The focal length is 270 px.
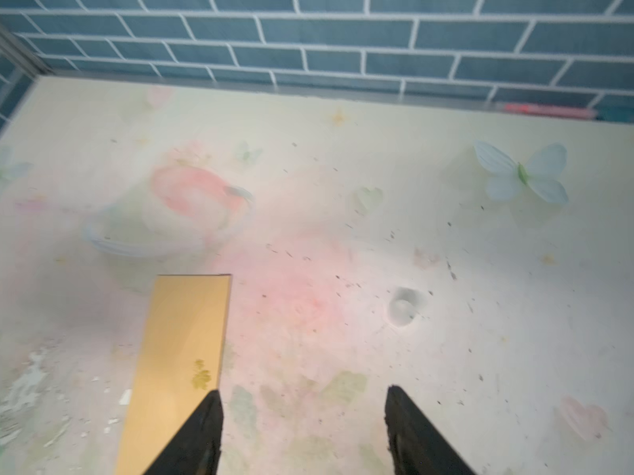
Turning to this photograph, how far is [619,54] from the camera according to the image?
1.101 feet

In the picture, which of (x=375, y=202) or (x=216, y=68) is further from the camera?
(x=216, y=68)

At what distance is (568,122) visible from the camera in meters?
0.378

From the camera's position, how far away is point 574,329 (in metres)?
0.292

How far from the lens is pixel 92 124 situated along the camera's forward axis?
1.566 feet

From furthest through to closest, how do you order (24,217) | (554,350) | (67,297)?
(24,217), (67,297), (554,350)

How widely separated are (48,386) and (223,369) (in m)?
0.240

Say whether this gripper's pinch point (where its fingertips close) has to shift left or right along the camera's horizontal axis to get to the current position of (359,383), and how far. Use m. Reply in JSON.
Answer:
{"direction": "right", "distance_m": 0.053}

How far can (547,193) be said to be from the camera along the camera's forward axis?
0.347 m

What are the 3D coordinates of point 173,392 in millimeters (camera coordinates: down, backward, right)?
(172, -301, -171)

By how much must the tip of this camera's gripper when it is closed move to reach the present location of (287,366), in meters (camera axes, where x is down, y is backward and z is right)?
(0.086, -0.210, -0.027)

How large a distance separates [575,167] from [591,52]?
121mm

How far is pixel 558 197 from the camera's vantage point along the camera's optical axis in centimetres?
34.3

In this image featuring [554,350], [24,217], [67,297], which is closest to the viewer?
[554,350]

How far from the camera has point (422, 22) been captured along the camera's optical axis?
0.350 m

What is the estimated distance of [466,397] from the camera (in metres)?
0.278

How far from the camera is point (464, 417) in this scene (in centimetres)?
27.2

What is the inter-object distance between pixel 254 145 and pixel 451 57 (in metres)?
0.294

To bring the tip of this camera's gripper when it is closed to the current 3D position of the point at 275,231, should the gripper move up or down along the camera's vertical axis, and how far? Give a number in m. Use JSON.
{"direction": "up", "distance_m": 0.060}

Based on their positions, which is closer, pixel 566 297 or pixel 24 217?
pixel 566 297

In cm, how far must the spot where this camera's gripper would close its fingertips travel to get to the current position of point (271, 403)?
23.6

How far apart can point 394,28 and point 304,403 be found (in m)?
0.443

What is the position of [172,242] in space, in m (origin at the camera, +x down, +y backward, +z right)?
(0.008, -0.373, -0.210)

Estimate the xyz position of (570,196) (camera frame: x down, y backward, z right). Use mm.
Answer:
(-45, -342, 301)

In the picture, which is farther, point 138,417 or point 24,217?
point 24,217

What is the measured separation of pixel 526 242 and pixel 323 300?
0.245 m

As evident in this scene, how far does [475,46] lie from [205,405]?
45.7 cm
